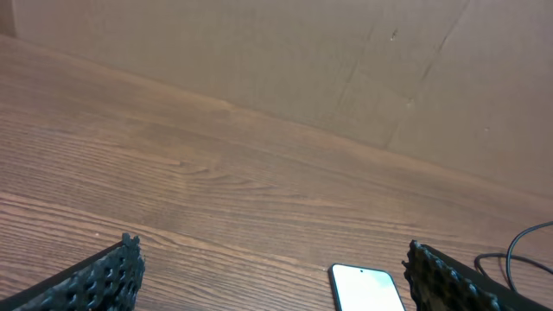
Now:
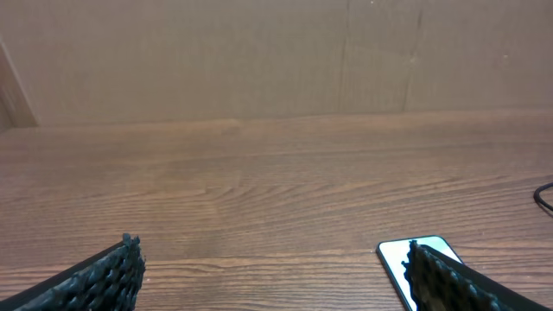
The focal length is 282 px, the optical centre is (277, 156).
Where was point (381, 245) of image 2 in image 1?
[334, 266]
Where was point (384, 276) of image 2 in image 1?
[329, 296]
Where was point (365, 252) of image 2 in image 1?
[318, 269]
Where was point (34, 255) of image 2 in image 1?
out of view
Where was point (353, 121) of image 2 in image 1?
[338, 142]
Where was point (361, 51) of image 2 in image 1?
[367, 80]
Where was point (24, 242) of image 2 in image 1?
out of view
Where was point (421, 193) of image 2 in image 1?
[381, 228]
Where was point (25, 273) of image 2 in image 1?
out of view
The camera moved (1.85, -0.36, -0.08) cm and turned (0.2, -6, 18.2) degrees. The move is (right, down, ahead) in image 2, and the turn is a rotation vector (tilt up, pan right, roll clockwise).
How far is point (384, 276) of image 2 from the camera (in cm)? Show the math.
Same point in image 1: (329, 296)
Lens distortion: small
Corrected for the turn = (329, 296) rotated by (-0.2, 6, -18.2) degrees = (403, 273)
Parallax in x = 403 - 384 = 19 px
Pixels from centre = 403 - 277 = 126 px
Depth = (focal length * move right - pixels from centre * move ahead) / parallax = (282 * 1.85 - 126 * (-0.08)) / 19 = (521.7 - (-10.08)) / 19 = 531.78 / 19 = 28.0 cm
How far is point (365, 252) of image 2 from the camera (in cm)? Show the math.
Same point in image 1: (318, 269)
Lens distortion: small
Corrected for the turn = (318, 269) rotated by (-0.2, 6, -18.2) degrees = (383, 250)
Parallax in x = 383 - 365 = 18 px
Pixels from centre = 383 - 277 = 106 px
Depth = (focal length * move right - pixels from centre * move ahead) / parallax = (282 * 1.85 - 106 * (-0.08)) / 18 = (521.7 - (-8.48)) / 18 = 530.18 / 18 = 29.5 cm
